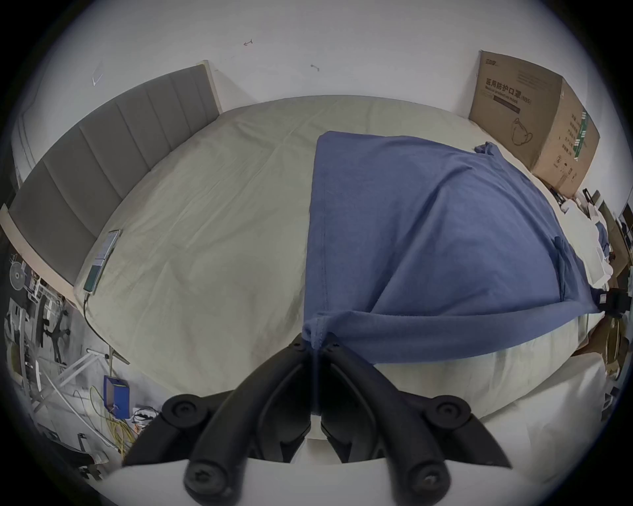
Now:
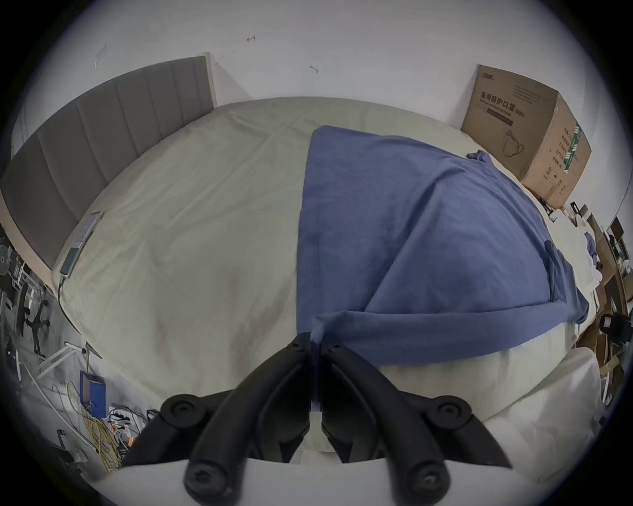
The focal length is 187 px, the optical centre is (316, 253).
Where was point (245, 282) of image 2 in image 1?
[262, 297]
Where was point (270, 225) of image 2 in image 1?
[281, 242]
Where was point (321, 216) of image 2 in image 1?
[328, 232]
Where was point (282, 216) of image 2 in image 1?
[292, 232]
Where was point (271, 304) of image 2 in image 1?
[285, 317]
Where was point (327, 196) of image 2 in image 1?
[333, 210]
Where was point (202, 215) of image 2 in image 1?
[218, 233]
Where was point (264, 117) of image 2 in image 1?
[270, 123]
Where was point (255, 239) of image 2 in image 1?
[268, 257]
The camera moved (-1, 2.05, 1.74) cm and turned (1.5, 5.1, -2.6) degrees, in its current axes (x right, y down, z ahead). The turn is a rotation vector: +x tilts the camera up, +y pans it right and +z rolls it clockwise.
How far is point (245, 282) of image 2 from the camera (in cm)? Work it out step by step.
Match in image 1: (262, 297)
Lens distortion: small
With the camera's turn undone = (262, 297) rotated by (-1.5, -5.1, 2.6) degrees = (241, 301)
Parallax in y = 301 - 282 = 19 px
Pixels from centre = 301 - 253 = 48 px
Depth = (focal length × move down - pixels from centre × move ahead) / parallax = (187 × 2.05 - 48 × 1.74) / 19 = (383.35 - 83.52) / 19 = 299.83 / 19 = 15.8 cm
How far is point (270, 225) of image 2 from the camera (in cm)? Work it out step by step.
Match in image 1: (281, 242)
Lens distortion: small
With the camera's turn undone = (281, 242) rotated by (-1.5, -5.1, 2.6) degrees = (264, 245)
Parallax in y = 245 - 225 = 20 px
Pixels from centre = 245 - 253 = -8 px
Depth = (focal length × move down - pixels from centre × move ahead) / parallax = (187 × 2.05 - (-8) × 1.74) / 20 = (383.35 - (-13.92)) / 20 = 397.27 / 20 = 19.9 cm
